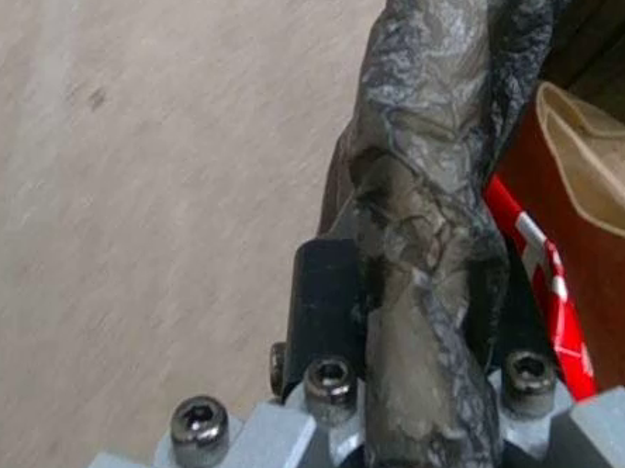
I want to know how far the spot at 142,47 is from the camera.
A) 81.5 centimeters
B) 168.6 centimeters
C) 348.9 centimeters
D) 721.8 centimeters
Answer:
A)
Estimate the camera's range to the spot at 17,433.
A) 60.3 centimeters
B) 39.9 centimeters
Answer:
A)
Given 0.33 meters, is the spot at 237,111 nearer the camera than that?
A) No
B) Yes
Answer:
A)
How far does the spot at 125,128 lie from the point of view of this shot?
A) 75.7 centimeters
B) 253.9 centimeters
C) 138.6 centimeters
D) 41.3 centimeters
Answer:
A)
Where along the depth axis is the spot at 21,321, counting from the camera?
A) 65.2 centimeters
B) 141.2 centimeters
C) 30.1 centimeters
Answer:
A)
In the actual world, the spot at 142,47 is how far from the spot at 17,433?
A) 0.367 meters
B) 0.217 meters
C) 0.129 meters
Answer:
A)
